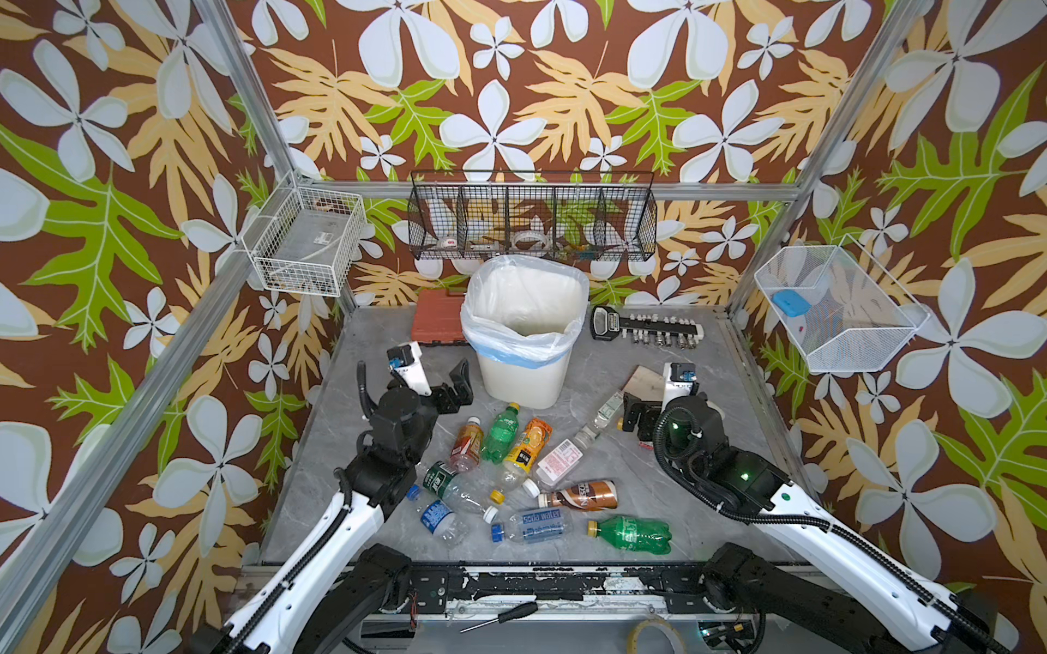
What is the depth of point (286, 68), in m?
0.766
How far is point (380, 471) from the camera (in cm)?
54.9
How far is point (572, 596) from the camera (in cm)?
75.8
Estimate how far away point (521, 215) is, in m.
0.979
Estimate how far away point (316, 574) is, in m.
0.453
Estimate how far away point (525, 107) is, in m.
0.816
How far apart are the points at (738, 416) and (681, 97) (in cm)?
73.5
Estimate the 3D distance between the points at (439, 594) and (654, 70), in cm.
107.5
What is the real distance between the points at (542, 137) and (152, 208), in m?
0.694
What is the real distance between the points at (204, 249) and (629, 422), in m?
0.779
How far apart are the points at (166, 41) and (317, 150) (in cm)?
29.0
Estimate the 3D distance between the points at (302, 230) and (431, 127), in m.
0.361
